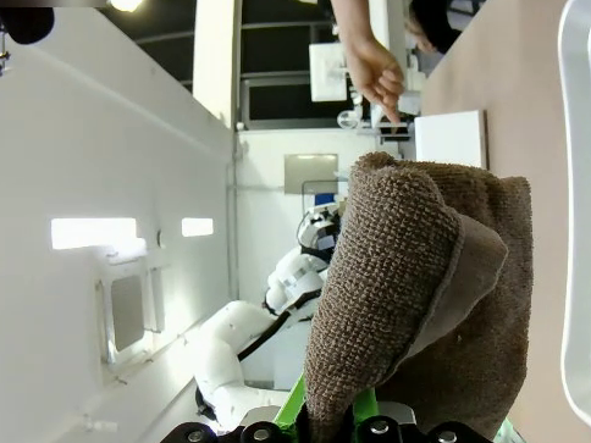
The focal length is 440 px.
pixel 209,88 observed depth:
5.449 metres.
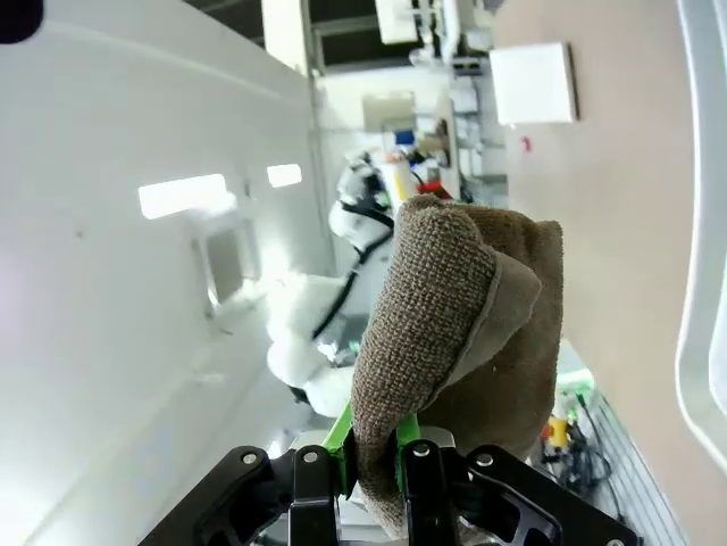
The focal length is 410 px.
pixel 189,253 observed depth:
2.684 metres.
